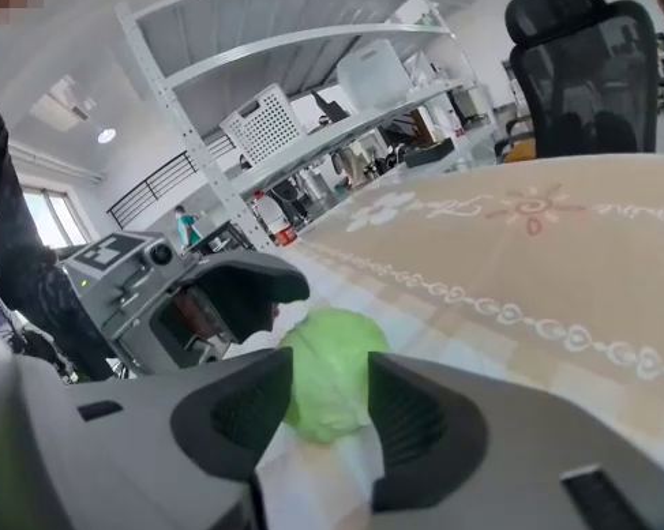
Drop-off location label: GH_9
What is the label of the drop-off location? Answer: GH_9
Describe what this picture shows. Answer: A gripper's two dark-padded fingers are around a round green object over a patterned table covering, with another gripper, a shelving rack and an office chair in view.
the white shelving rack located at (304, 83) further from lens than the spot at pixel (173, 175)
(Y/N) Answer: N
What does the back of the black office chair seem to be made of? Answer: Mesh, with a plastic frame
